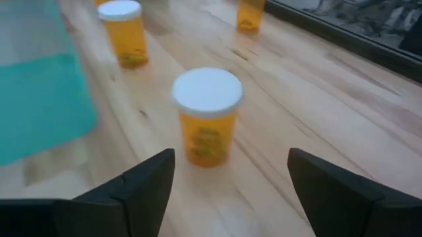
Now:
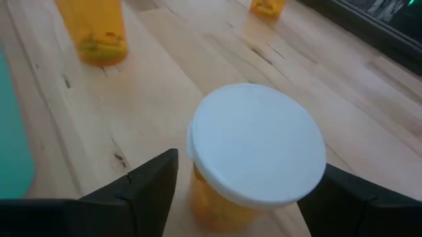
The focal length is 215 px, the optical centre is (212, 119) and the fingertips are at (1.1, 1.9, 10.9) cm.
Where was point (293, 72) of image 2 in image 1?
[262, 63]
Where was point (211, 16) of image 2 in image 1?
[207, 34]
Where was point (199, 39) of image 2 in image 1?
[196, 49]
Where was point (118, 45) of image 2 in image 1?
[142, 55]
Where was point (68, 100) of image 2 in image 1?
[114, 87]
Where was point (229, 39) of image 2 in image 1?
[218, 48]
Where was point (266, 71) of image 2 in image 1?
[242, 64]
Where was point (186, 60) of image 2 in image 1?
[186, 61]
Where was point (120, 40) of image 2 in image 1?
[143, 53]
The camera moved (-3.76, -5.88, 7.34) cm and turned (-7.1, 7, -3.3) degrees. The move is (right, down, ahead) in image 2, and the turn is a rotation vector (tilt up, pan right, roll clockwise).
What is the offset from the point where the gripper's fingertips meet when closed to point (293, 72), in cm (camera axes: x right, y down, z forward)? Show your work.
Same point in image 1: (262, 63)
Lens distortion: small
Corrected for the turn = (262, 63) rotated by (7.1, -7, 3.3) degrees = (240, 37)
Parallax in x = 240 − 293 = -53 px
Pixels from centre = 240 − 212 = 28 px
Depth = (focal length × move right − pixels from centre × move ahead) ÷ parallax = (215 × (-3.76) − 28 × 7.34) ÷ (-53) = (-808.4 − 205.52) ÷ (-53) = -1013.92 ÷ (-53) = 19.1 cm
Right of the camera = (x − centre x) × depth ÷ focal length = (293 − 212) × 19.1 ÷ 215 = 7.2 cm
Down from the camera = (y − centre y) × depth ÷ focal length = (72 − 119) × 19.1 ÷ 215 = -4.2 cm
Offset = (right, down, depth) − fingertips = (7.2, -4.2, 19.1) − (1.1, 1.9, 10.9) = (6.1, -6.1, 8.2) cm
Between the fingers? no
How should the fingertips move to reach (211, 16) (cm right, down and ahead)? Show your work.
Same point in image 1: (207, 34)
Lens distortion: small
Corrected for the turn = (207, 34) rotated by (7.1, -7, 3.3) degrees = (185, -1)
Parallax in x = 185 − 211 = -26 px
Pixels from centre = 185 − 212 = -27 px
Depth = (focal length × move right − pixels from centre × move ahead) ÷ parallax = (215 × (-3.76) − (-27) × 7.34) ÷ (-26) = (-808.4 − (-198.18)) ÷ (-26) = -610.22 ÷ (-26) = 23.5 cm
Right of the camera ≈ 0.0 cm
Down from the camera ≈ -11.5 cm
Offset = (right, down, depth) − fingertips = (0.0, -11.5, 23.5) − (1.1, 1.9, 10.9) = (-1.1, -13.4, 12.6) cm
Between the fingers? no
